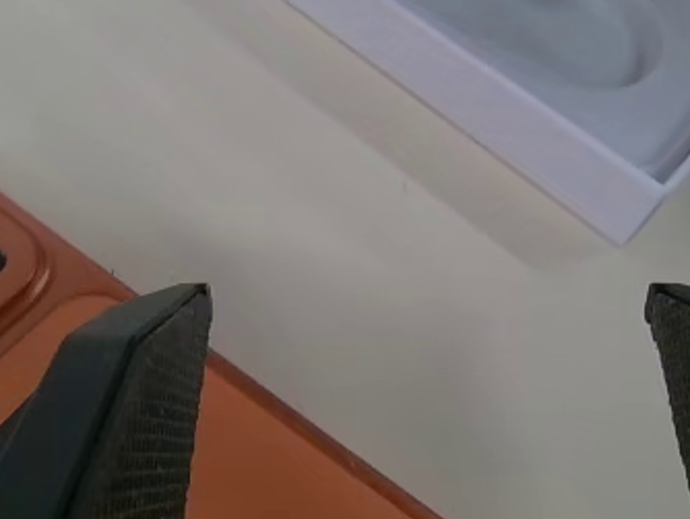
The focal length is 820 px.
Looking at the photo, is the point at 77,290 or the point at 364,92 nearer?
the point at 77,290

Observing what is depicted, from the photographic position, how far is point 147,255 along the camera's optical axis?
170 millimetres

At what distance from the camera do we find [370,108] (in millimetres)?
205

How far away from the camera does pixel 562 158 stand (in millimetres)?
192

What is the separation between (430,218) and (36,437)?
0.135 metres

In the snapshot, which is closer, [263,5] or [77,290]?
[77,290]

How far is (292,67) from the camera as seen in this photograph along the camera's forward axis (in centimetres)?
20.6

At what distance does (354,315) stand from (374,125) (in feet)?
0.180

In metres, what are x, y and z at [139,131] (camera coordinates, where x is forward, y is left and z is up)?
(0.186, 0.047, 0.029)

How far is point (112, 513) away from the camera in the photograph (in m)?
0.068

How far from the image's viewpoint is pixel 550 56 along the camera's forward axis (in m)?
0.223

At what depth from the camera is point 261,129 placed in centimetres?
19.4

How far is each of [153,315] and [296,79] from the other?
0.421ft

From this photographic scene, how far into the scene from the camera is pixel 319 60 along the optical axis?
0.688 ft

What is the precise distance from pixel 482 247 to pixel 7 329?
0.103 meters

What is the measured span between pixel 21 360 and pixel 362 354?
6.5 centimetres

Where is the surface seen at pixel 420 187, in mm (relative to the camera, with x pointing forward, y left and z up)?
(196, -18, 17)

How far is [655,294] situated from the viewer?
10.2 centimetres

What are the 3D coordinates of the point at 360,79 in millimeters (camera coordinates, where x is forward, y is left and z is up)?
(210, -4, 47)

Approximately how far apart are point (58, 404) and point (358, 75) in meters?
0.155
